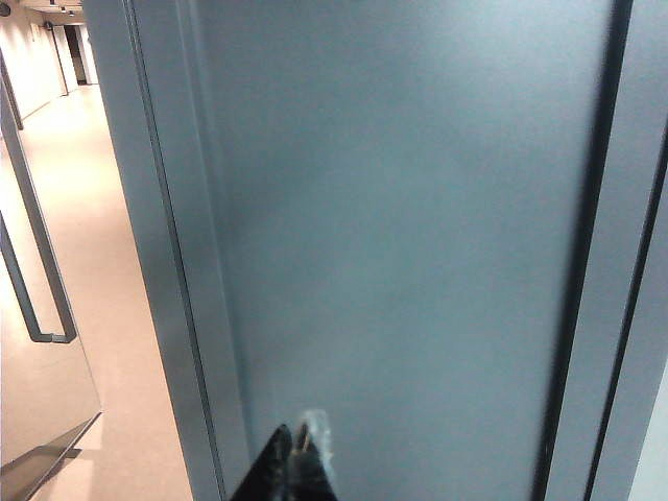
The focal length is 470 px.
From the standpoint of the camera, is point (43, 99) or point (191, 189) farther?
point (43, 99)

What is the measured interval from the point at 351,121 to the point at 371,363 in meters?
0.16

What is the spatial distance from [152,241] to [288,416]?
155 millimetres

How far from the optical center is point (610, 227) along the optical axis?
26.2cm

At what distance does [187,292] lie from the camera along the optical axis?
0.30 meters

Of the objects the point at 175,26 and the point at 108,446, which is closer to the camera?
the point at 175,26

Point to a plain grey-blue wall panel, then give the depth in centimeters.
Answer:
(407,231), 27.8 centimeters

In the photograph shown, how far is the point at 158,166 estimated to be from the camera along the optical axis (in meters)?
0.27

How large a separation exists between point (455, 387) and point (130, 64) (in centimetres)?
27.5

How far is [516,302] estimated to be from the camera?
291 mm

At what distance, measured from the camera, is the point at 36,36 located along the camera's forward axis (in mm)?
4832

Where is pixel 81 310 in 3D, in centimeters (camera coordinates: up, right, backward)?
(-30.3, -127.1, -235.1)

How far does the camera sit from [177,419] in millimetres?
339

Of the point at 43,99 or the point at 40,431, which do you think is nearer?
the point at 40,431

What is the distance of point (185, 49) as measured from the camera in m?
0.24

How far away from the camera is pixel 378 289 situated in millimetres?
294

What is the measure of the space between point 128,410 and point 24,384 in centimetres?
50.0

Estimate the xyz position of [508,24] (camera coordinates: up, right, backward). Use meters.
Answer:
(0.109, 0.082, -0.232)
